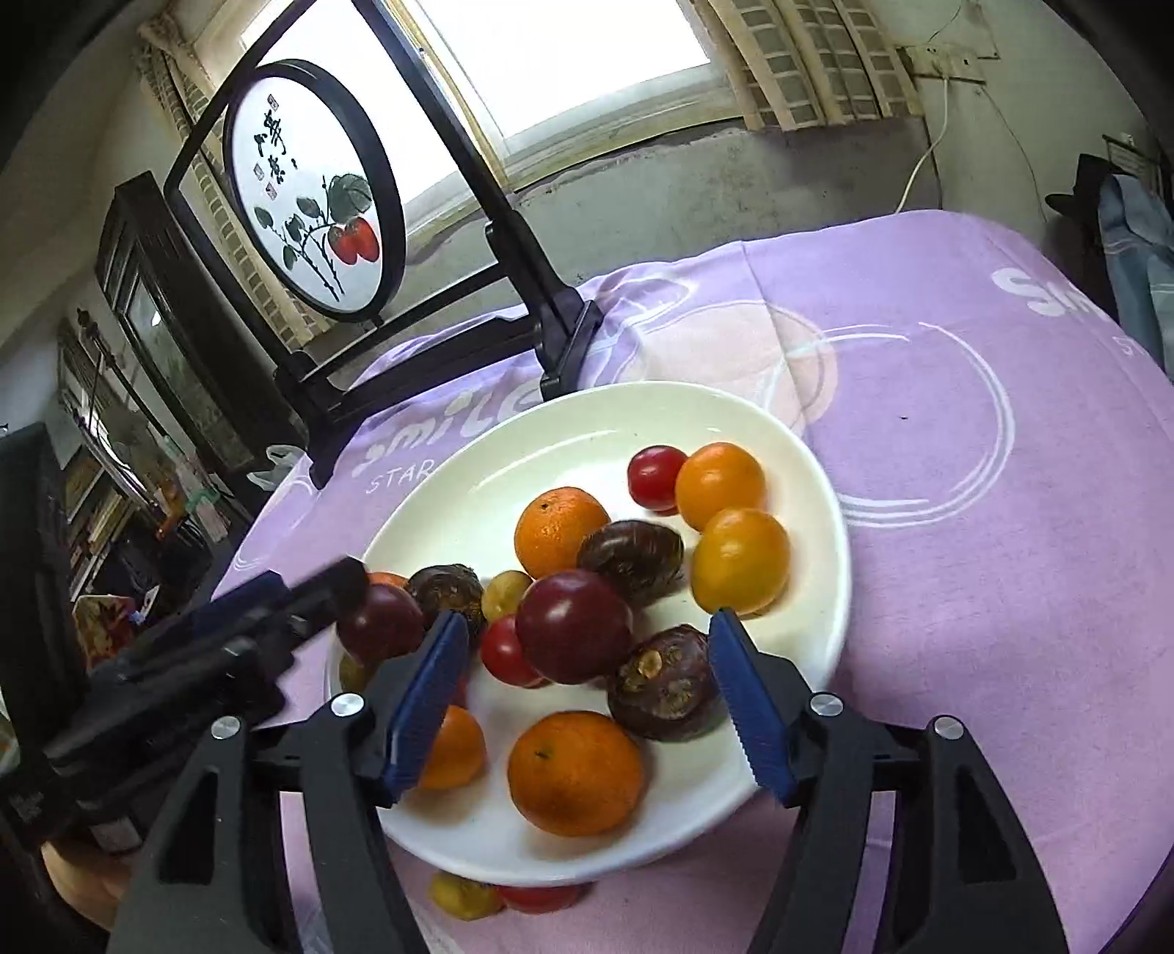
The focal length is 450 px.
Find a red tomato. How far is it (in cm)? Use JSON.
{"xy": [654, 468], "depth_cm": 20.4}
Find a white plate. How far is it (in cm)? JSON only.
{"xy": [580, 439], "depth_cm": 26.8}
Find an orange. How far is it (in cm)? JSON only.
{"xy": [577, 773], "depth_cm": 11.5}
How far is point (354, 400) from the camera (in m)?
0.477
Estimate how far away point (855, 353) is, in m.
0.223
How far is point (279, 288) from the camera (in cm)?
83.0
